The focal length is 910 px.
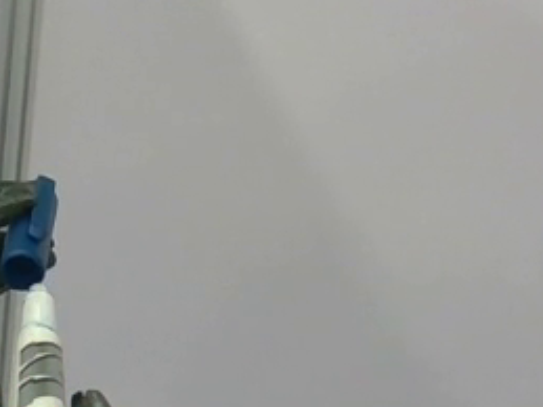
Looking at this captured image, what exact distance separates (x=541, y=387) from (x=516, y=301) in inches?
2.63

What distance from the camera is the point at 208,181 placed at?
840 mm

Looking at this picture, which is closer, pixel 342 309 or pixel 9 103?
pixel 342 309

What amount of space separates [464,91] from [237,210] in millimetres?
207

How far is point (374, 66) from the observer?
78.2 centimetres

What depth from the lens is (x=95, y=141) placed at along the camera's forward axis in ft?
2.912

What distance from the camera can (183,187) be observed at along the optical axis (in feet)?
2.783

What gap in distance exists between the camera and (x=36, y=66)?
91.5 cm

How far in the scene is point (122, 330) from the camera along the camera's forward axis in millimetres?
875

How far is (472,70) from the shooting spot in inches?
29.60

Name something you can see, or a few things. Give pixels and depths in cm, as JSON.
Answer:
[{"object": "cap", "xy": [22, 246], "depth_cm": 21.0}]

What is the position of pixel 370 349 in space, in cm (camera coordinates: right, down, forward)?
(7.9, 12.2, 78.3)

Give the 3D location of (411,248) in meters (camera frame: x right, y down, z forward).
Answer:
(0.108, 0.038, 0.770)

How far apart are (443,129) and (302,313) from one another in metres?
0.187

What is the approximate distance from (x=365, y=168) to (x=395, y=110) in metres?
0.051

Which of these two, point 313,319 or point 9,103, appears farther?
point 9,103

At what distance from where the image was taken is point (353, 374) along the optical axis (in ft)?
2.585

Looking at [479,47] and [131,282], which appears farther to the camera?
[131,282]
